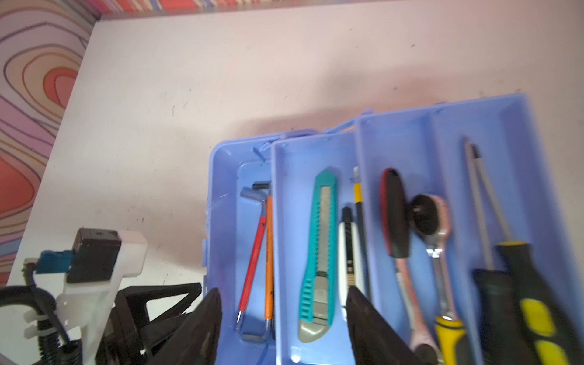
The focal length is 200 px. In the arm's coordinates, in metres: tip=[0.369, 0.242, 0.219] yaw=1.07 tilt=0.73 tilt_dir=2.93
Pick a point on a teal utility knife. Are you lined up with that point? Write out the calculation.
Teal utility knife: at (319, 283)
Going straight down, the gripper lands at: (307, 262)
Gap right in the picture ≈ 0.011 m
Gap up in the picture ≈ -0.017 m
Picture right, in the arm's axes = (cos(yaw), sin(yaw)) = (cos(1.07), sin(1.07)) = (0.480, 0.877)
Picture up, in the arm's axes = (-sin(yaw), cos(yaw)) = (-0.877, 0.480)
Move = gap right · picture right + gap up · picture up = 0.011 · (0.480, 0.877) + (-0.017) · (-0.877, 0.480) = (0.020, 0.001) m
New position = tip + move = (0.369, 0.242) + (0.020, 0.001) = (0.389, 0.243) m
Distance to move = √(0.020² + 0.001²) = 0.02002 m
Lined up (within 0.02 m)? 0.02002 ≥ 0.02, so no
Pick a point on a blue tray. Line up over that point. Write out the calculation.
Blue tray: at (412, 141)
Going straight down, the gripper lands at: (307, 262)
Gap right in the picture ≈ 0.105 m
Gap up in the picture ≈ 0.106 m
Picture right, in the arm's axes = (cos(yaw), sin(yaw)) = (cos(1.07), sin(1.07)) = (0.480, 0.877)
Picture up, in the arm's axes = (-sin(yaw), cos(yaw)) = (-0.877, 0.480)
Move = gap right · picture right + gap up · picture up = 0.105 · (0.480, 0.877) + 0.106 · (-0.877, 0.480) = (-0.043, 0.143) m
New position = tip + move = (0.369, 0.242) + (-0.043, 0.143) = (0.326, 0.385) m
Distance to move = √((-0.043)² + 0.143²) = 0.149 m
Already lined up (within 0.02 m)? 0.149 ≥ 0.02, so no
